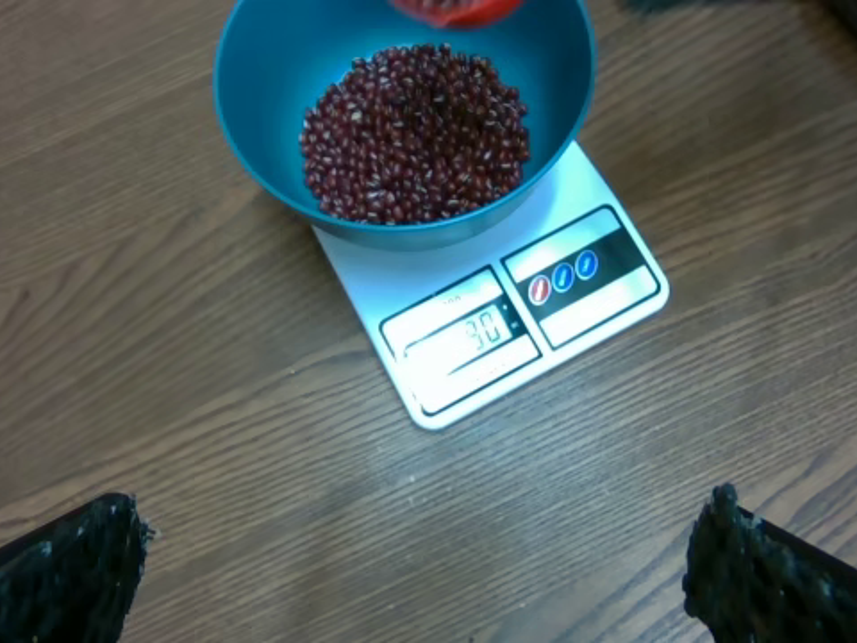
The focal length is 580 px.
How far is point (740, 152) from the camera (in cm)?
33.9
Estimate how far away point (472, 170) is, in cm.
29.3
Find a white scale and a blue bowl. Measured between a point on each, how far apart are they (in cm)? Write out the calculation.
White scale: pixel (484, 309), depth ≈ 30.3 cm
Blue bowl: pixel (293, 41), depth ≈ 29.7 cm
Gap across the image ≈ 16.9 cm
Depth gap = 30.3 - 29.7 = 0.6 cm
Straight-line distance = sqrt(gap across the image^2 + depth gap^2) = sqrt(16.9^2 + 0.6^2) = 16.9 cm
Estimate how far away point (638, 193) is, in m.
0.34
